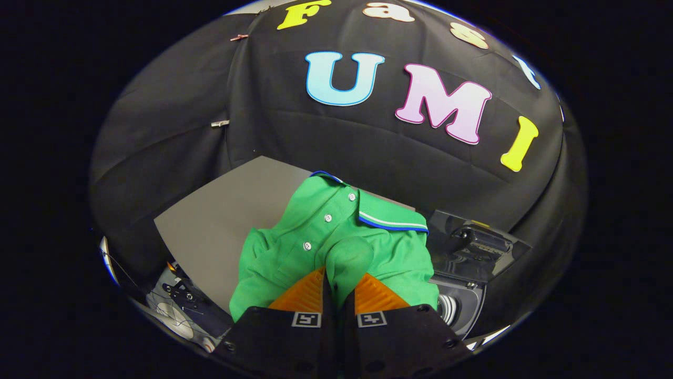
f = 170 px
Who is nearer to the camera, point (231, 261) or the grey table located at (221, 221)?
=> That would be point (231, 261).
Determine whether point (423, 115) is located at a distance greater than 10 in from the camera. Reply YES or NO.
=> YES
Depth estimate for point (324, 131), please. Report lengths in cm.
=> About 76.7 cm.
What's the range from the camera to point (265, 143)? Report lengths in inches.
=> 35.7 in from the camera.
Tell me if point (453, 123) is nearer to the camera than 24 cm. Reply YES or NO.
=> NO
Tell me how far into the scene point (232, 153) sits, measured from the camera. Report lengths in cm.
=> I'd estimate 88.2 cm.
